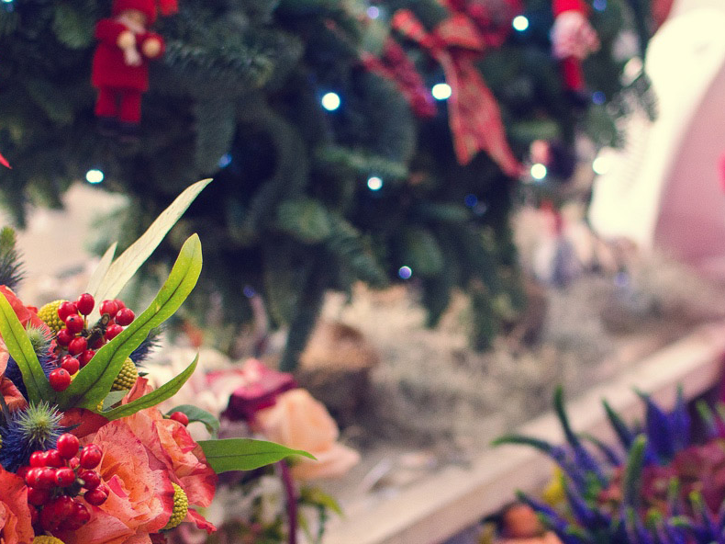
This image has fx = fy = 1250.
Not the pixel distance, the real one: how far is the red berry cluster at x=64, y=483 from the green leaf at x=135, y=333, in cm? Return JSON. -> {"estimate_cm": 6.3}
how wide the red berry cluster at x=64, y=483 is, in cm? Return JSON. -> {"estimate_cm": 3.0}
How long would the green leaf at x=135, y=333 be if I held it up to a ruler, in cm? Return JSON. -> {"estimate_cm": 8.2}
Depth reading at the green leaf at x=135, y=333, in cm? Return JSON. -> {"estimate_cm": 47.1}
